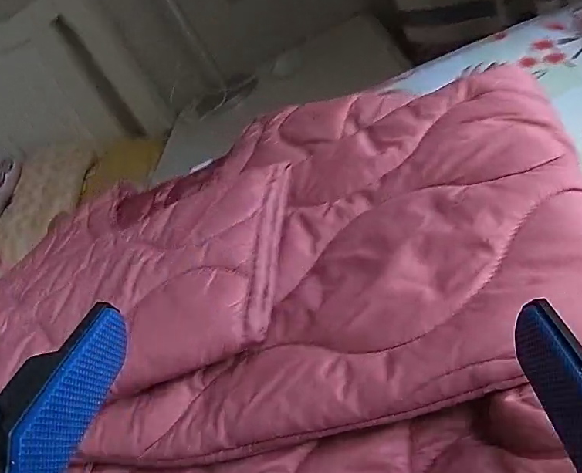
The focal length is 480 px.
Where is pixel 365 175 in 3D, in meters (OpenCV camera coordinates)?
(0.038, -0.031, 0.240)

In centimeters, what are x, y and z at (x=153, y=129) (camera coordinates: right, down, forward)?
(-34.0, -25.7, 111.9)

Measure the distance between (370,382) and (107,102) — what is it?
1103 millimetres

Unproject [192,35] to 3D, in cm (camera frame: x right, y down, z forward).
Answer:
(-22.9, -44.7, 99.4)

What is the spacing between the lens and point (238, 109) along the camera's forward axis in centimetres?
92.2

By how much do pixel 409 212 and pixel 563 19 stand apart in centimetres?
28.1

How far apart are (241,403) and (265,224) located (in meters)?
0.100

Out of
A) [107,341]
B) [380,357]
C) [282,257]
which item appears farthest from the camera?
[282,257]

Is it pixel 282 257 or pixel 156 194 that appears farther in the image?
pixel 156 194

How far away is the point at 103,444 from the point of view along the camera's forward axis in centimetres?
21.1

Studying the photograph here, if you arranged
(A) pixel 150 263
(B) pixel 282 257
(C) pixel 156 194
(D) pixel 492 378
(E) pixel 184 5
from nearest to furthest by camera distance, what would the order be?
(D) pixel 492 378 < (B) pixel 282 257 < (A) pixel 150 263 < (C) pixel 156 194 < (E) pixel 184 5

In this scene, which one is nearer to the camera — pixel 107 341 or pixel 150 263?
pixel 107 341

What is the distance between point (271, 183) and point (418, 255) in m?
0.124

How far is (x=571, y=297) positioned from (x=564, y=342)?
0.214 feet

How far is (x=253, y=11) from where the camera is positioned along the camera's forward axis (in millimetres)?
988

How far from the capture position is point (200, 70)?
1066 mm

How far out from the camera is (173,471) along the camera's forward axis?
0.198 m

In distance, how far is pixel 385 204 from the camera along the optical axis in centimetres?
21.6

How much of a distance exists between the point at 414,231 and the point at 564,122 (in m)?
0.147

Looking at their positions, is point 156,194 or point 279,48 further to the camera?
point 279,48

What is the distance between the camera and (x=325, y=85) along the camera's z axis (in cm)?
80.7

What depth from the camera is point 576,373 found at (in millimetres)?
79

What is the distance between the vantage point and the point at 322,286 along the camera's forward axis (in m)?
0.205
